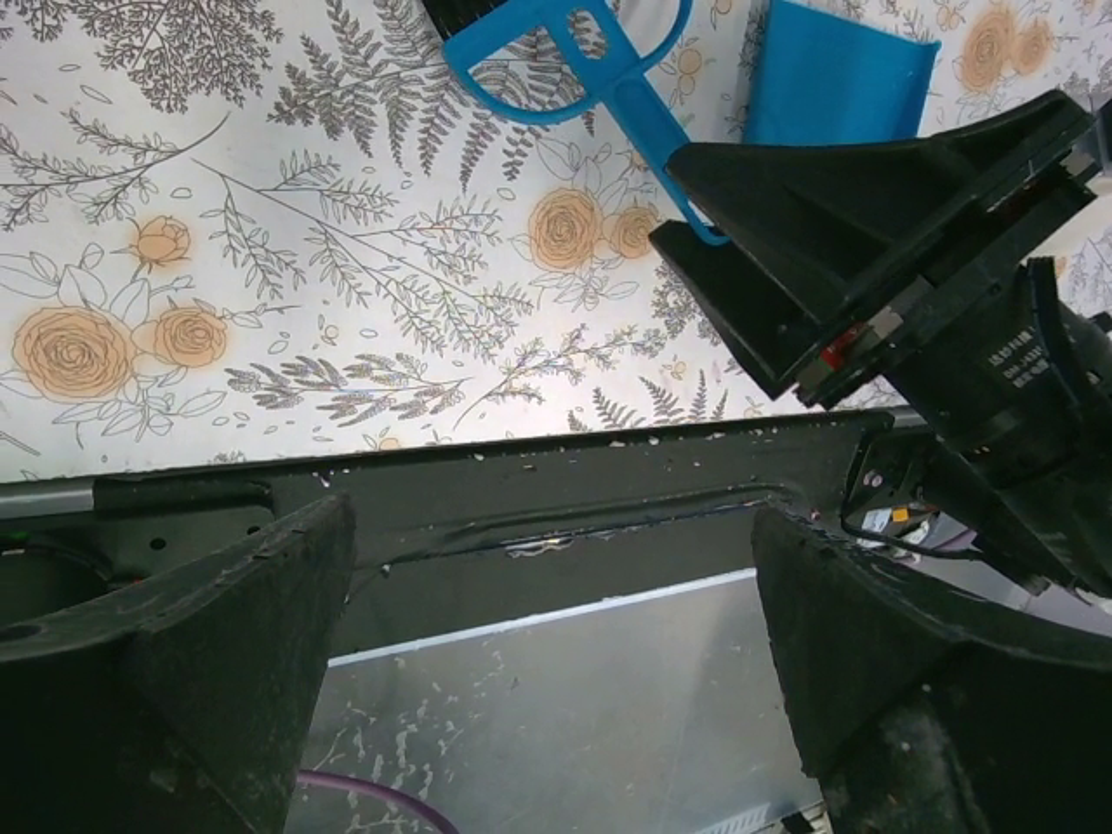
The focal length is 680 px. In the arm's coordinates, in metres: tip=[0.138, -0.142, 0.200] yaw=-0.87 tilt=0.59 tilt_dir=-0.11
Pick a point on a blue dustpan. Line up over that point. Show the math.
Blue dustpan: at (838, 73)
Where the gripper would land: (365, 288)
Offset right in the image ≈ 0.258 m
Offset up in the image ≈ 0.091 m
Image right, in the arm's axes = (cos(yaw), sin(yaw)) = (cos(-0.87), sin(-0.87)) = (0.645, -0.764)
Image up, in the arm's axes = (-sin(yaw), cos(yaw)) = (0.764, 0.645)
Move = offset right × image right + offset up × image up = 0.258 × (0.645, -0.764) + 0.091 × (0.764, 0.645) = (0.236, -0.138) m
New position = tip + move = (0.138, -0.142) + (0.236, -0.138) = (0.374, -0.280) m
Distance to move = √(0.236² + (-0.138)²) = 0.273 m
Already lined up (within 0.02 m)? 0.273 ≥ 0.02, so no
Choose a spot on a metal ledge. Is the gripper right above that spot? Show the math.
Metal ledge: at (574, 695)
Where the gripper would land: (365, 288)
Offset right in the image ≈ 0.115 m
Offset up in the image ≈ -0.315 m
Image right, in the arm's axes = (cos(yaw), sin(yaw)) = (cos(-0.87), sin(-0.87)) = (0.645, -0.764)
Image up, in the arm's axes = (-sin(yaw), cos(yaw)) = (0.764, 0.645)
Move = offset right × image right + offset up × image up = 0.115 × (0.645, -0.764) + (-0.315) × (0.764, 0.645) = (-0.166, -0.291) m
New position = tip + move = (0.138, -0.142) + (-0.166, -0.291) = (-0.028, -0.433) m
Distance to move = √((-0.166)² + (-0.291)²) = 0.335 m
Lined up (within 0.02 m)? 0.335 ≥ 0.02, so no
